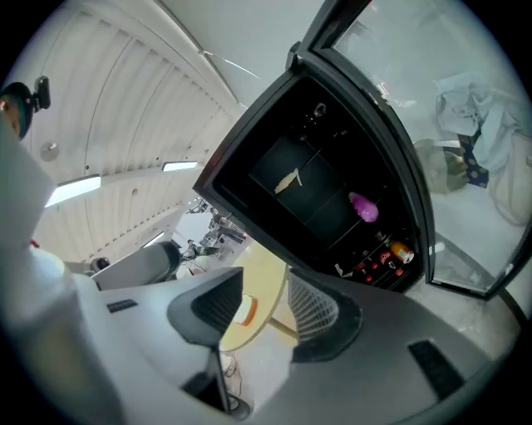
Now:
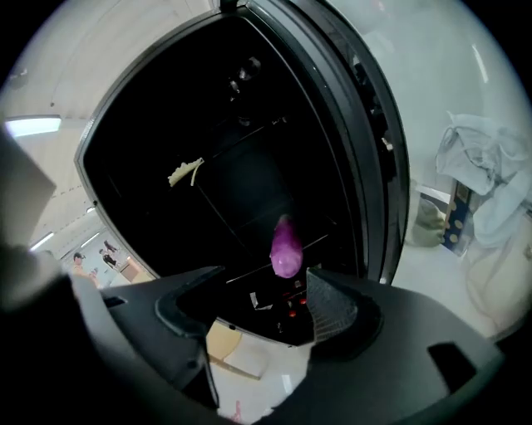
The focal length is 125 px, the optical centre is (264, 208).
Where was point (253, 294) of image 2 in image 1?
[337, 265]
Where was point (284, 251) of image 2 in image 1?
[368, 206]
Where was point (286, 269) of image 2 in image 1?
[371, 216]
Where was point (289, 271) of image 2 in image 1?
[373, 217]
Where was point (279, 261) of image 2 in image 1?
[367, 213]
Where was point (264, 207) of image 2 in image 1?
[325, 196]
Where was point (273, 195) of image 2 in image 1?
[329, 185]
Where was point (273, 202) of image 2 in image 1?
[330, 191]
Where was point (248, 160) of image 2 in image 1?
[304, 164]
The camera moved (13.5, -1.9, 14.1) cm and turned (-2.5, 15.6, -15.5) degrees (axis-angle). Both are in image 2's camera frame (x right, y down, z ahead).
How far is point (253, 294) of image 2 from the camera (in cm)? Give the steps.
In image 1: (337, 265)
Lens distortion: too large to triangulate
Depth ≈ 36.9 cm
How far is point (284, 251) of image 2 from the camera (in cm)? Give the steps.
In image 1: (368, 206)
Lens distortion: too large to triangulate
Depth ≈ 16.3 cm
